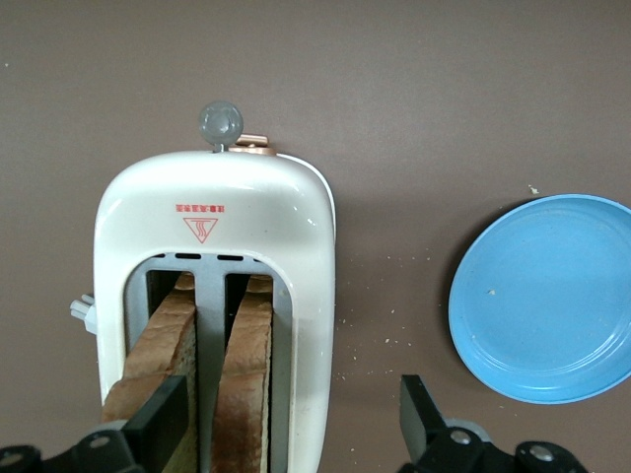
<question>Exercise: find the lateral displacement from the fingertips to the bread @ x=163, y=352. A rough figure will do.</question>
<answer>6 cm left</answer>
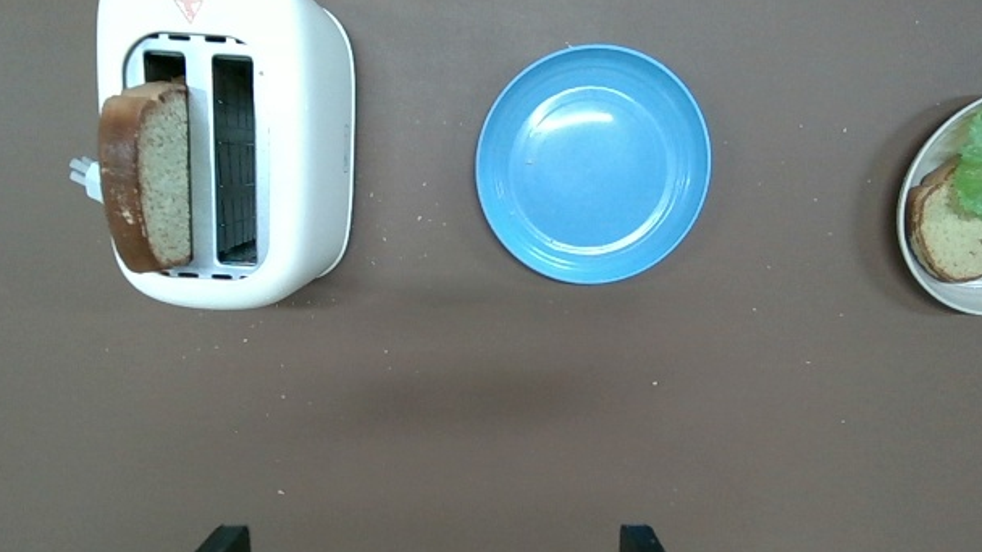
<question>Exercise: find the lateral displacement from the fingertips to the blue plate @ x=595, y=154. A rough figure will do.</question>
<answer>11 cm right</answer>
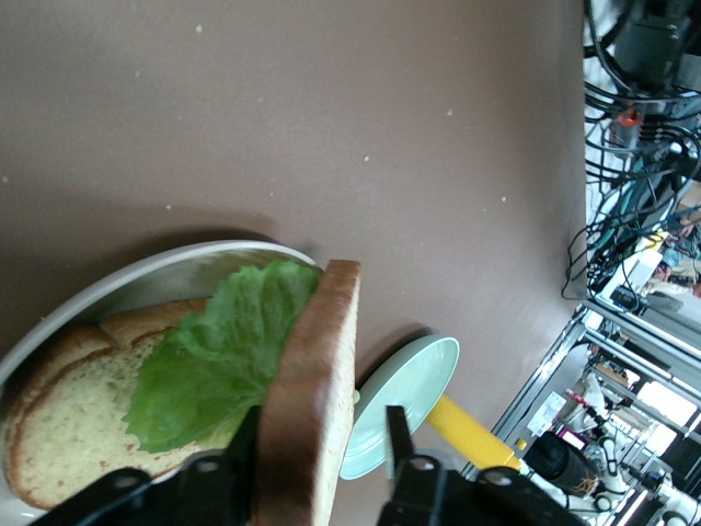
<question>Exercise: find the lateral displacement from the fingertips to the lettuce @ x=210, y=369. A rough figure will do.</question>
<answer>5 cm left</answer>
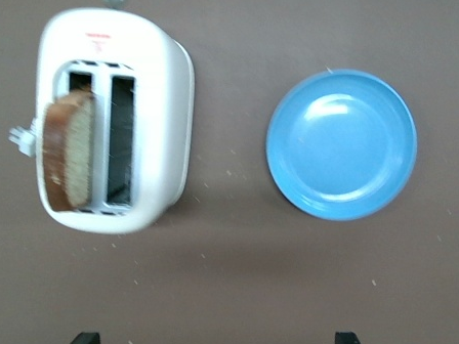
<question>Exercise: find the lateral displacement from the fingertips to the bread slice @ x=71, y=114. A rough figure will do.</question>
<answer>14 cm left</answer>
